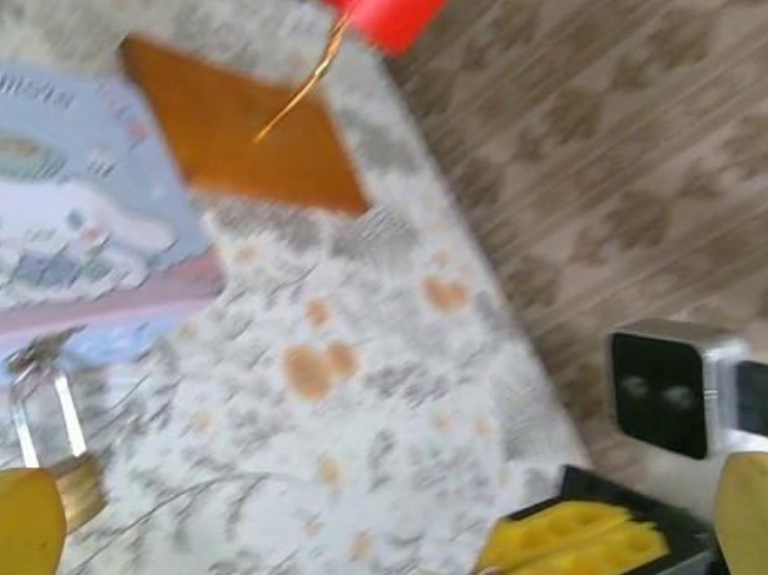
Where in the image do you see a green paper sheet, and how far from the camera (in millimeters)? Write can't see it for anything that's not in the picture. can't see it
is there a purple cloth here No.
